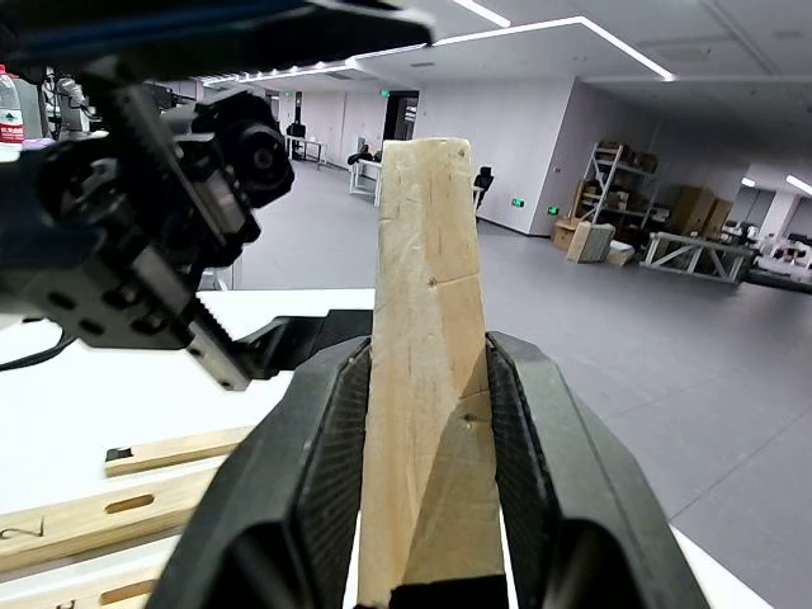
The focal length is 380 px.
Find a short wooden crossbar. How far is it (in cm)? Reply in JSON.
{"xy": [429, 319], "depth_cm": 10.1}
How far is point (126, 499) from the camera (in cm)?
31.6
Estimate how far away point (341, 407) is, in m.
0.07
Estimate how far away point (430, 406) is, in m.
0.09
